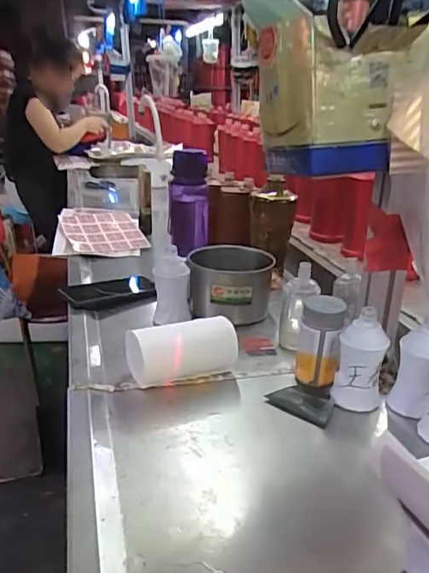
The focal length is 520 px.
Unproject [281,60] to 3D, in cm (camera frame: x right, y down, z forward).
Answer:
(6.6, -21.6, 52.6)

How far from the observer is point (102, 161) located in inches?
93.81

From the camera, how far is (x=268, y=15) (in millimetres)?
555

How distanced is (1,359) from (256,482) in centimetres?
175.1

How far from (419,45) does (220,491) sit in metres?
0.454

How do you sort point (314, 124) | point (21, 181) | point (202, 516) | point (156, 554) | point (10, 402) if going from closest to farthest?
1. point (156, 554)
2. point (202, 516)
3. point (314, 124)
4. point (10, 402)
5. point (21, 181)

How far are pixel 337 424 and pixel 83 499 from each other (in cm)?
29.5

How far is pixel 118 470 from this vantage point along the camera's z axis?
1.602ft

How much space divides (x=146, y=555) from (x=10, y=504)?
1.012 m

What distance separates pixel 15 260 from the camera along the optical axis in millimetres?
1730

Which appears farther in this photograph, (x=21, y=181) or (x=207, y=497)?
(x=21, y=181)

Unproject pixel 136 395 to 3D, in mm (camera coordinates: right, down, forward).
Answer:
(-95, 134, 625)

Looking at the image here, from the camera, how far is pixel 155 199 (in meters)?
1.919

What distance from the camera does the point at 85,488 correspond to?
0.454m

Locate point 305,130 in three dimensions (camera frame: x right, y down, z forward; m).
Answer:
(0.089, -0.148, 0.517)

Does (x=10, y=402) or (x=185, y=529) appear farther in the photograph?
(x=10, y=402)

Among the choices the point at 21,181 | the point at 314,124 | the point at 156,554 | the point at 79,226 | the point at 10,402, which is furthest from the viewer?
the point at 21,181

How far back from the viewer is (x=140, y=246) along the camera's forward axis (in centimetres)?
120.0

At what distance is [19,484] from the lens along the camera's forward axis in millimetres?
1285

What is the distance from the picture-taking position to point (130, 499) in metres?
0.449

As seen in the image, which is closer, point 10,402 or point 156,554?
point 156,554

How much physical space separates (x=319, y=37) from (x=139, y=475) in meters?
0.439

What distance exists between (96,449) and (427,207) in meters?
0.408
